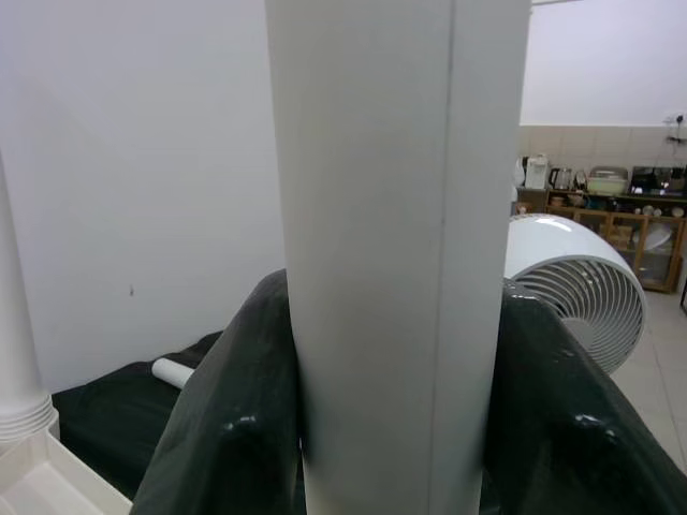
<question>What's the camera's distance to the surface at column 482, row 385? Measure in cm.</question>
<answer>6.4 centimeters</answer>
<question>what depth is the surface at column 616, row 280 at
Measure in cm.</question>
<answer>59.2 centimeters</answer>
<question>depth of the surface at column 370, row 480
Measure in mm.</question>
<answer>67 millimeters</answer>
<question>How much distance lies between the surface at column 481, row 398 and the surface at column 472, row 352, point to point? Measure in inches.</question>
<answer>0.3 inches</answer>
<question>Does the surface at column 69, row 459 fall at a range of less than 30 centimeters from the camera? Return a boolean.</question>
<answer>False</answer>
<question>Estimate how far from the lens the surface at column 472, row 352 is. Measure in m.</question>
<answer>0.061 meters</answer>
